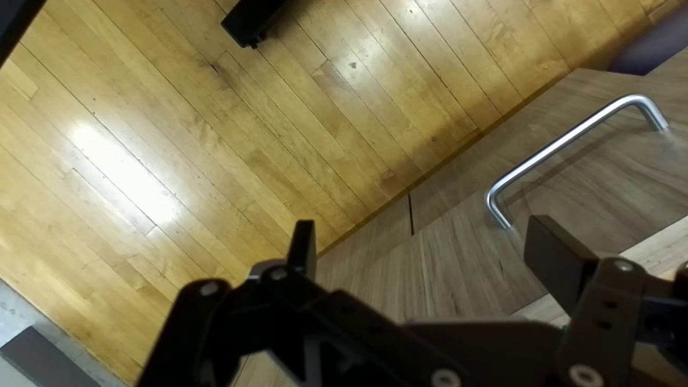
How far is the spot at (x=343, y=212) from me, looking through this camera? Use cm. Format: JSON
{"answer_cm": 106.5}
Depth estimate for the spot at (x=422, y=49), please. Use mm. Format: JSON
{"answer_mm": 915}
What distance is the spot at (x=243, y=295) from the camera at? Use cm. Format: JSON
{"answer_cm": 11.5}
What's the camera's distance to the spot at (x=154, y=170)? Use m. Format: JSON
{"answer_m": 1.072}
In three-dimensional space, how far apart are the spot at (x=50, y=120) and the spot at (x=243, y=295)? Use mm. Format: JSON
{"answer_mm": 1229}
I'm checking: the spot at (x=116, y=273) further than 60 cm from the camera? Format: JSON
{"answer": true}
